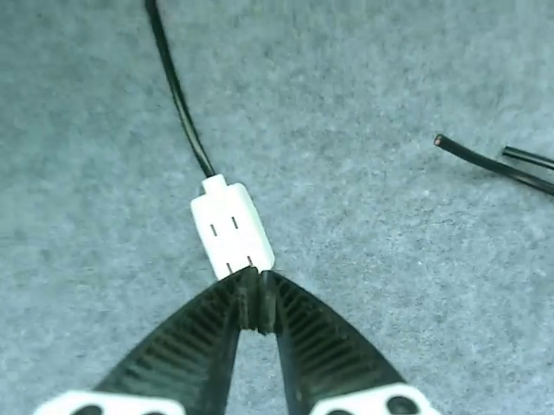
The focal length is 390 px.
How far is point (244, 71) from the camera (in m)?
0.189
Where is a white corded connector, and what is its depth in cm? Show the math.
Position in the image: (229, 226)
Edge pixels: (201, 238), (258, 215)
Size in the image = √((258 - 201)² + (238 - 215)²) = 61 px
True size ≈ 3.1 cm
Distance from the camera = focal length · true size / size in the image = 390 · 3.1 / 61 = 19.8 cm
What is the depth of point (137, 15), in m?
0.185
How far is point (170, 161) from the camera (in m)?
0.204
